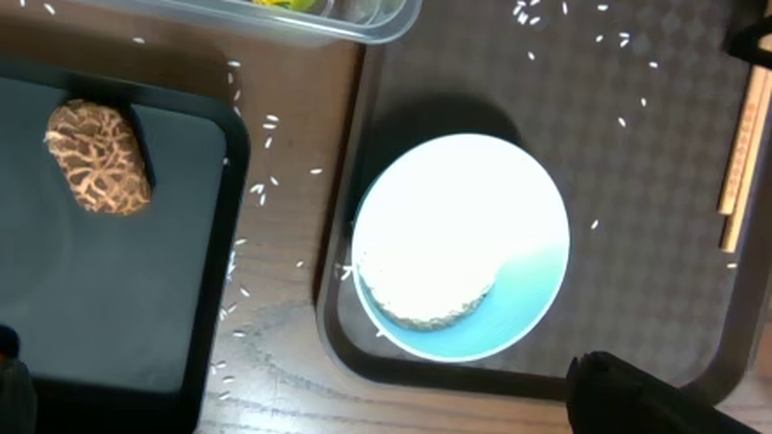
<question>Say whether the arm needs to shift left or right to align with the bowl at pixel (466, 192).</question>
<answer>right</answer>
<question>Given the gripper's current pointing direction, how far ahead of the fingertips is the bowl at pixel (466, 192)?</question>
<answer>About 21.5 centimeters.</answer>
